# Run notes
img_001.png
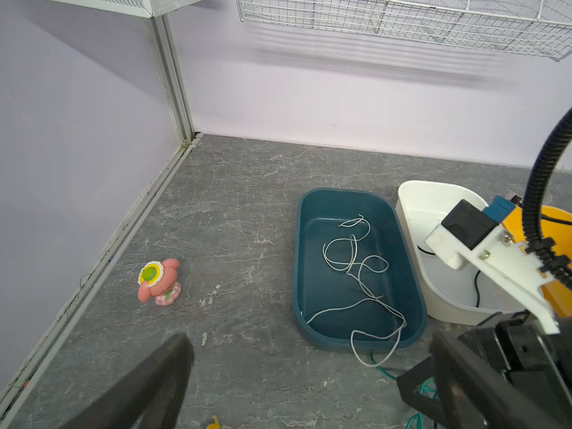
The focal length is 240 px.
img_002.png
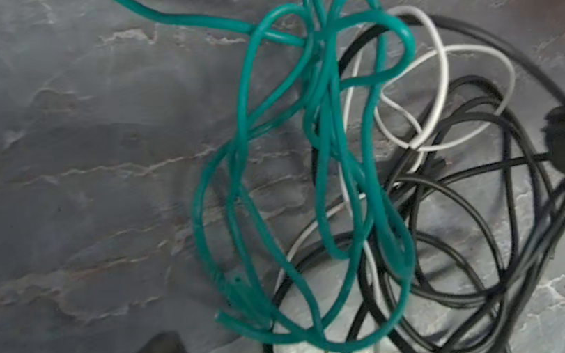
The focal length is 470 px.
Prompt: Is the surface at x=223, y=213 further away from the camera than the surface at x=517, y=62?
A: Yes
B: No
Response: B

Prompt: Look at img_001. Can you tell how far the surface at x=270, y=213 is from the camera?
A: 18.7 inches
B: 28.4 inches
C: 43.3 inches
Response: A

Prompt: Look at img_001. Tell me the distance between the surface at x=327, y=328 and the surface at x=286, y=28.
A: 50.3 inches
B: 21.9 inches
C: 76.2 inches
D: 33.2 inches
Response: B

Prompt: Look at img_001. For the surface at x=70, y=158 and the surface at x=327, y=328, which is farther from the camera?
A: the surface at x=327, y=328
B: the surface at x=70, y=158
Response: B

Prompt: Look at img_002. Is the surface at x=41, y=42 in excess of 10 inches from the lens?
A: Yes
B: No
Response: B

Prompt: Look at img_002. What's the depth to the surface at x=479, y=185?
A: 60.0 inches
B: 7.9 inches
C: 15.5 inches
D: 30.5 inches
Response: B

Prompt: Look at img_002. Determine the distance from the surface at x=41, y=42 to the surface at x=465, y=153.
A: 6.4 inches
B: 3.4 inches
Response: A

